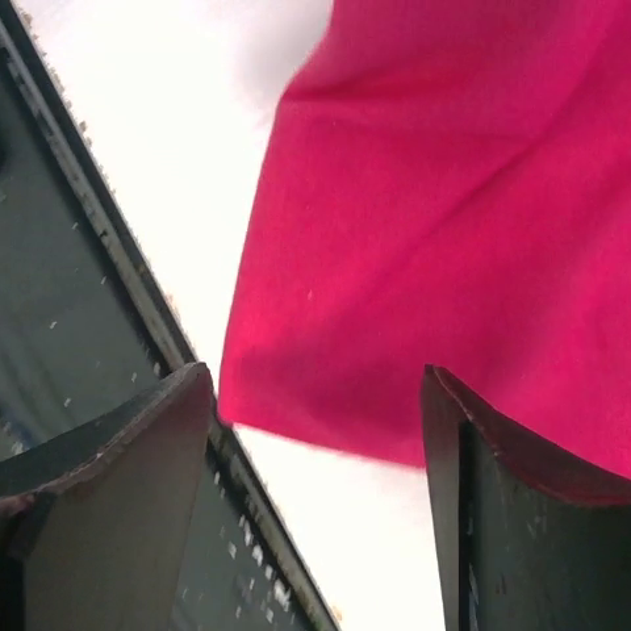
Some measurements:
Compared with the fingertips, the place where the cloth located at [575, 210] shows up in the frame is higher.
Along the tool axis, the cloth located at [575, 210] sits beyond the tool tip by 4.8 centimetres.
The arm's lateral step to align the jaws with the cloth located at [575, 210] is 7.8 centimetres right.
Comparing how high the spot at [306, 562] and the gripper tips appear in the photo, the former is lower.
